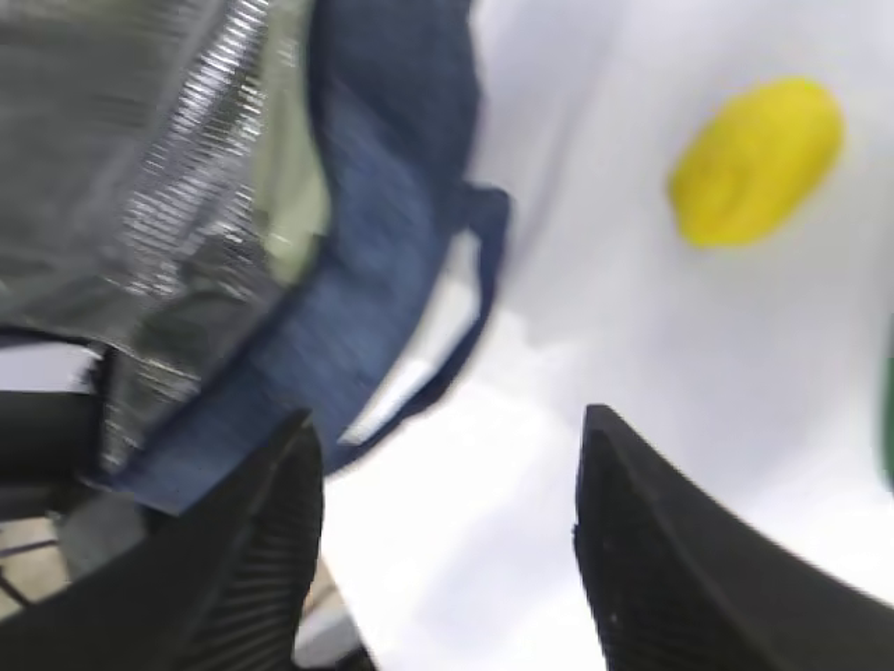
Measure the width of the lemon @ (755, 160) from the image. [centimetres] 4.8
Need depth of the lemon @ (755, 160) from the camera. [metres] 0.250
